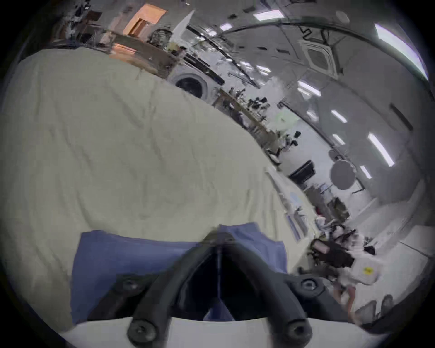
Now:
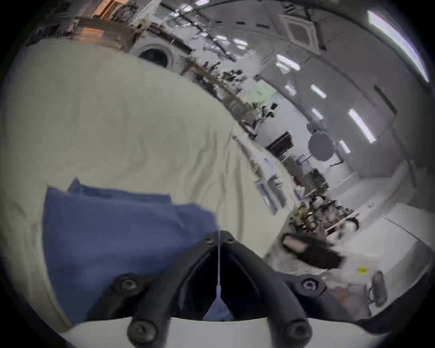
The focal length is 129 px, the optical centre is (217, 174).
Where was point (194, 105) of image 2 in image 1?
[235, 145]
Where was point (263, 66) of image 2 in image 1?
[286, 93]
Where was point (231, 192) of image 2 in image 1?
[269, 224]
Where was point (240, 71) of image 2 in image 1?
[265, 99]
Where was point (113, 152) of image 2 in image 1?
[199, 195]
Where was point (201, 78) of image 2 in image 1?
[227, 105]
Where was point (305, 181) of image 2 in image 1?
[327, 211]
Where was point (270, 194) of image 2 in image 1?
[295, 225]
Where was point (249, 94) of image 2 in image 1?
[273, 122]
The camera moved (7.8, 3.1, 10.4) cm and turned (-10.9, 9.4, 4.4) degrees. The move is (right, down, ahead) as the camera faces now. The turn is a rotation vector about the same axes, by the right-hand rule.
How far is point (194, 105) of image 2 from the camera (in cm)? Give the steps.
Same point in image 1: (235, 145)
Lens distortion: too large to triangulate
Estimated depth ~ 52.2 cm
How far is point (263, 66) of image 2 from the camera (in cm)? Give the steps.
Same point in image 1: (286, 93)
Lens distortion: too large to triangulate
Estimated depth ~ 503.9 cm
